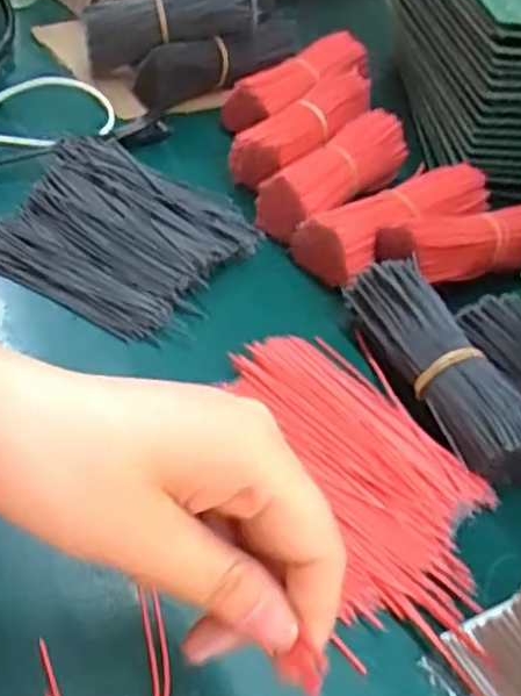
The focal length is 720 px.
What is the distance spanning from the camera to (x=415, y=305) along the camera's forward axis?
382 mm

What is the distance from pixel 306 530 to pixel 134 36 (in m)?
0.437

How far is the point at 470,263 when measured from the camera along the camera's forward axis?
42.6 centimetres

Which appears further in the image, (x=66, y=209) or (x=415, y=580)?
(x=66, y=209)

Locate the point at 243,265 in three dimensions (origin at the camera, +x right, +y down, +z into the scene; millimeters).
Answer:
(-12, -45, 433)

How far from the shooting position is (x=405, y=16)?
0.574 metres

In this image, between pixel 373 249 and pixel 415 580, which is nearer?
pixel 415 580

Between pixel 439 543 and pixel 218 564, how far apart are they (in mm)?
141

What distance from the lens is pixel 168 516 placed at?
184 millimetres

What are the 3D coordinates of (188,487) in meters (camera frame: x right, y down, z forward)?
(-0.019, 0.036, 0.183)

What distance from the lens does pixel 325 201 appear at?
0.437 metres

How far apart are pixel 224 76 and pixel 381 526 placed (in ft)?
1.192

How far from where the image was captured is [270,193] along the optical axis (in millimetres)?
440

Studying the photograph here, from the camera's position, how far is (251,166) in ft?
1.559

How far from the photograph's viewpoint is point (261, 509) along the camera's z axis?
0.187 meters

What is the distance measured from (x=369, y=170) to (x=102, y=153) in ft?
0.544

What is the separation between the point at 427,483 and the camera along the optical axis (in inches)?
12.77

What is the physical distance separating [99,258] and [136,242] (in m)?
0.024

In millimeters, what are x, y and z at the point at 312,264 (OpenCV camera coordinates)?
(27, -44, 428)

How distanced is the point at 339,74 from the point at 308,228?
159 millimetres
